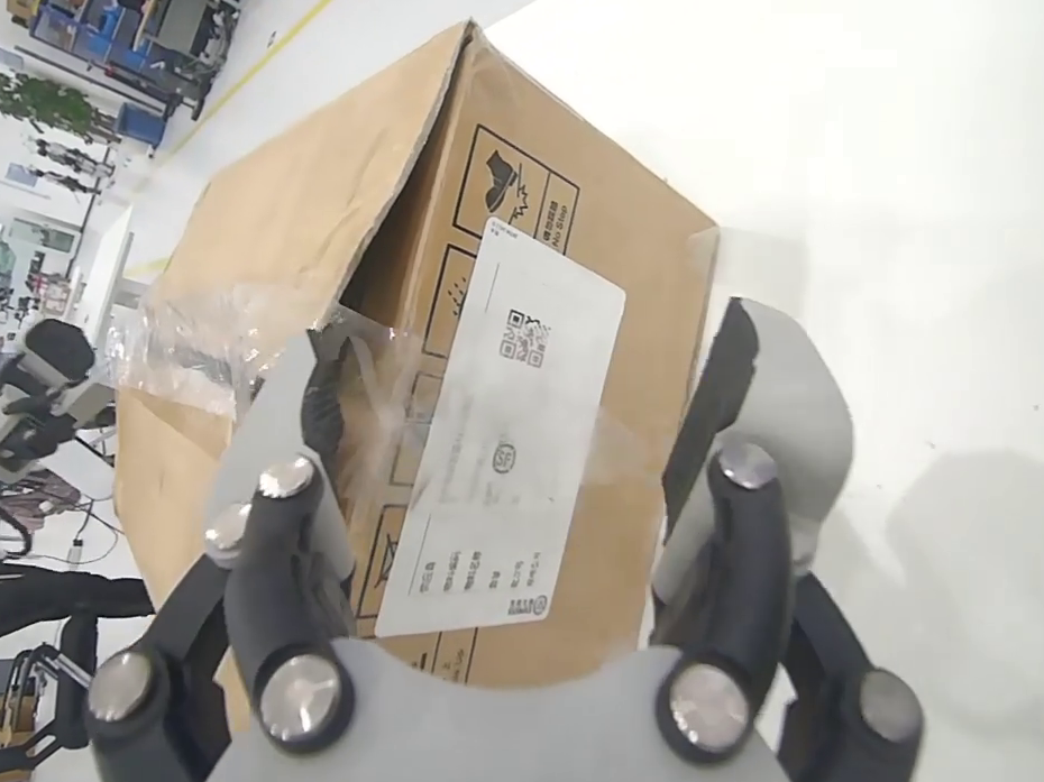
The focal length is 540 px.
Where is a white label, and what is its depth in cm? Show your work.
Position in the image: (502, 434)
Opposite edges: (458, 630), (562, 255)
Span in the image = √((562 - 458)² + (630 - 255)²) = 389 px
Physical span ≈ 13.2 cm
Depth = focal length × physical span / span in the image = 540 × 13.2 / 389 = 18.3 cm
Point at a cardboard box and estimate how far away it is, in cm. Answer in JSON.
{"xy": [302, 235], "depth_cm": 17.6}
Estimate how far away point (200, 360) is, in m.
0.181
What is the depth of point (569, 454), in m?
0.203
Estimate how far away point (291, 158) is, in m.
0.219
